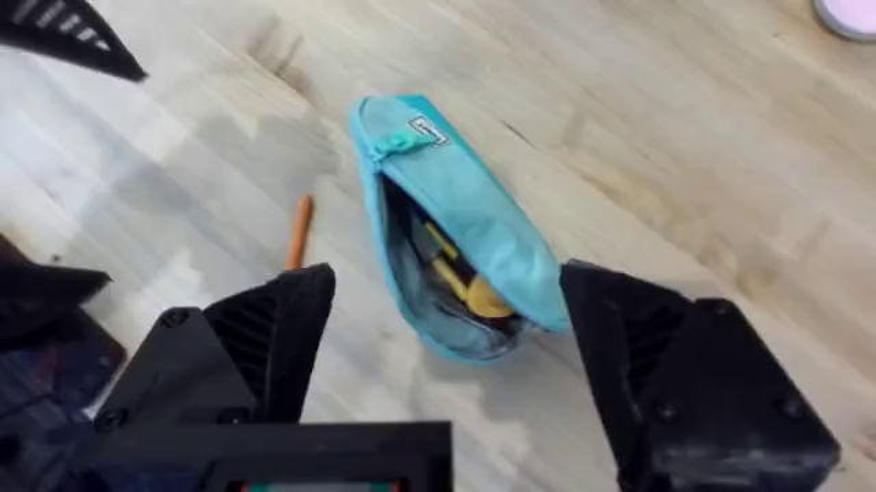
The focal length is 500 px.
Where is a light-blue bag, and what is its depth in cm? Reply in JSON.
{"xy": [415, 152], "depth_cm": 36.5}
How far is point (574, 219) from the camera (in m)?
0.42
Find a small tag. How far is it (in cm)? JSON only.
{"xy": [420, 123], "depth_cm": 39.4}
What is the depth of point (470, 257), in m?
0.35
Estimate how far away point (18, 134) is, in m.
0.50
